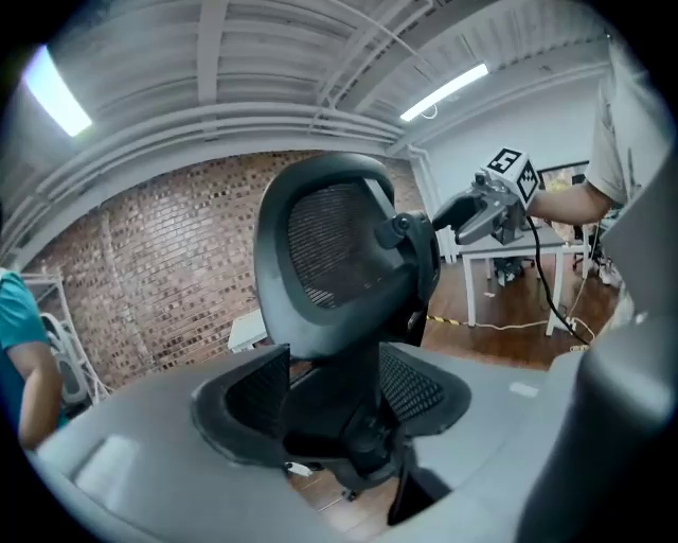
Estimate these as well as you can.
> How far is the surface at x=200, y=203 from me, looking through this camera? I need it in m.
about 1.15 m
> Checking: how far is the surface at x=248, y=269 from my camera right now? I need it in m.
about 1.41 m
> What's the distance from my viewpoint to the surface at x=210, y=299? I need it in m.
about 1.21 m
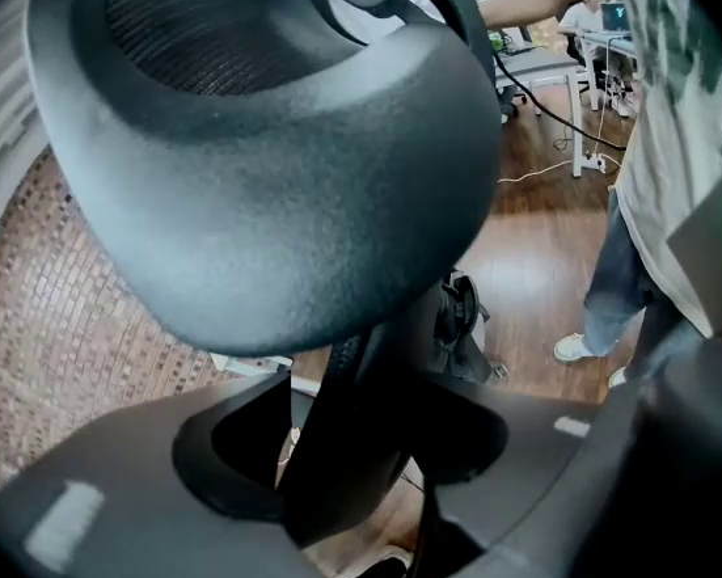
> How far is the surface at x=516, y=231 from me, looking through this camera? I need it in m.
about 1.04 m
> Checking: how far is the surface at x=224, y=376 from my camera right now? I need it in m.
about 1.20 m
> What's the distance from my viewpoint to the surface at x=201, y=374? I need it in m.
about 1.06 m
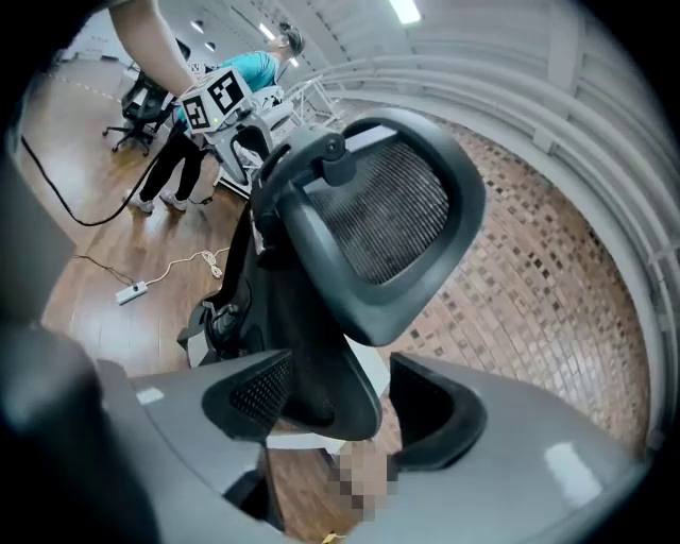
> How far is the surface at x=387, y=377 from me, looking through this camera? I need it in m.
about 0.75 m
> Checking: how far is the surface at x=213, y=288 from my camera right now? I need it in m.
about 1.05 m
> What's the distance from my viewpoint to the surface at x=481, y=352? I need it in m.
about 0.58 m
